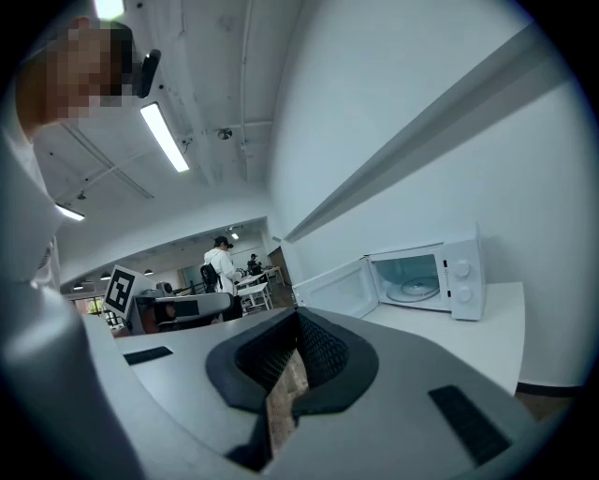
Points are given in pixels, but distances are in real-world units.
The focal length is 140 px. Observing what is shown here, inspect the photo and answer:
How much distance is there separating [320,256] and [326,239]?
1.275 ft

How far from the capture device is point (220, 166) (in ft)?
8.790

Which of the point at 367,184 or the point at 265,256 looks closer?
the point at 367,184

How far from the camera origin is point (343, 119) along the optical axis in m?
0.715

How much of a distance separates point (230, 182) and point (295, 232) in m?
2.208

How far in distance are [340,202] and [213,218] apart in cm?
292.9

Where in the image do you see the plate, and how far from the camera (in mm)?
(413,288), 527 mm

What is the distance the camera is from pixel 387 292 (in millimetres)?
598

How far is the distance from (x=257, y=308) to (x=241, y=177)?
140.24 inches

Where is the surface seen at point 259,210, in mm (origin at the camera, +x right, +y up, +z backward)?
(-978, 699, -3339)

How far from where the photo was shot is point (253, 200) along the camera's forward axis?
10.903 feet

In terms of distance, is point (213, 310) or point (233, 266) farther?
point (233, 266)

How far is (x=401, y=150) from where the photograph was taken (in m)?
0.598

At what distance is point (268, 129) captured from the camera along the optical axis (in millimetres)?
1977

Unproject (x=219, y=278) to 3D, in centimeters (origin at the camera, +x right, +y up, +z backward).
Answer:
(-114.6, -56.7, -182.2)

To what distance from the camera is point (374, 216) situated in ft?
3.115

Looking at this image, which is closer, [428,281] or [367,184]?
[428,281]

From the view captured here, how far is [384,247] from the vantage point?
0.941 m
